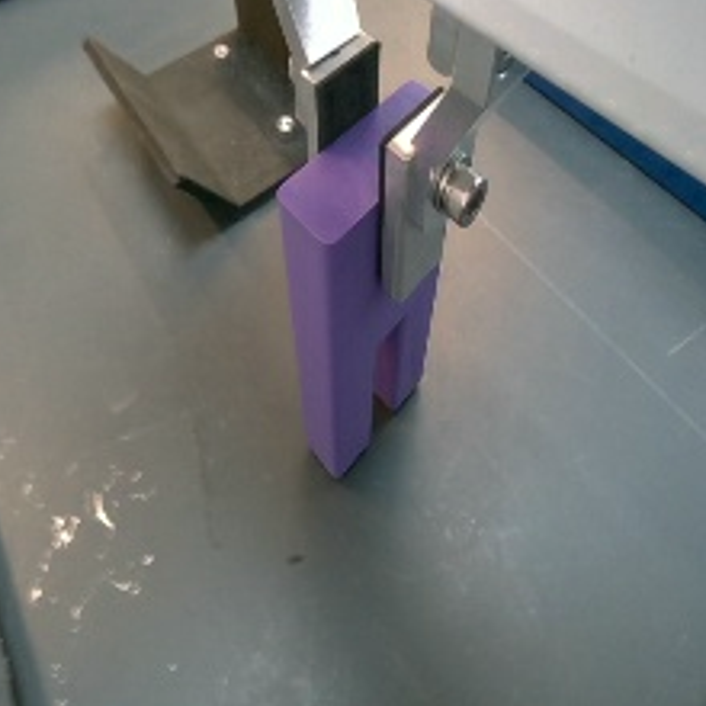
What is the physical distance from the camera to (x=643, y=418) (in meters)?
0.213

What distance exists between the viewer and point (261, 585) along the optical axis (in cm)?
18.6

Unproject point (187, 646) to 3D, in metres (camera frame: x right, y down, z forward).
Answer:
(-0.058, 0.077, 0.177)

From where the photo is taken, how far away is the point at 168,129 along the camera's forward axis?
26.8 cm

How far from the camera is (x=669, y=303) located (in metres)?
0.239

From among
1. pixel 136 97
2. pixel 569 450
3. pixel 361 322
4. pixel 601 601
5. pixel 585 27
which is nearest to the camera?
pixel 585 27

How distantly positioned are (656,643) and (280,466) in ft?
0.473

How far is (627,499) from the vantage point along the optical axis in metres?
0.198

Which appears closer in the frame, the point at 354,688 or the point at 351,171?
the point at 351,171

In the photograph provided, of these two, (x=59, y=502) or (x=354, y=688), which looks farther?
(x=59, y=502)

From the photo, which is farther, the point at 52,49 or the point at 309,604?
the point at 52,49

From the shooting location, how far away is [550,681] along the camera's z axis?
171 mm

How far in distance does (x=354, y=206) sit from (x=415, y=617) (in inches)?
4.47

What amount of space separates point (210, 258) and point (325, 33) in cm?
14.8

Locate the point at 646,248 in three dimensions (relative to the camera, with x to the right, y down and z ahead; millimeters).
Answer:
(151, -40, 254)

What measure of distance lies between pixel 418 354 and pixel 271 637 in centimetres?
9.8

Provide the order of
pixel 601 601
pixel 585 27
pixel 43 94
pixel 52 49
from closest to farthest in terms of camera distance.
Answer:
pixel 585 27
pixel 601 601
pixel 43 94
pixel 52 49

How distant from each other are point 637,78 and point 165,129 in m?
0.249

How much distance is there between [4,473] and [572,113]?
32.8 centimetres

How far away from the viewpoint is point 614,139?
0.285 metres

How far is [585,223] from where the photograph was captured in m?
0.263

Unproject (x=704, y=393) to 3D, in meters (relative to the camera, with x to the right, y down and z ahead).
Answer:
(0.153, 0.013, 0.218)

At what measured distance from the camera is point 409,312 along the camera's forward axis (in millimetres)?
182
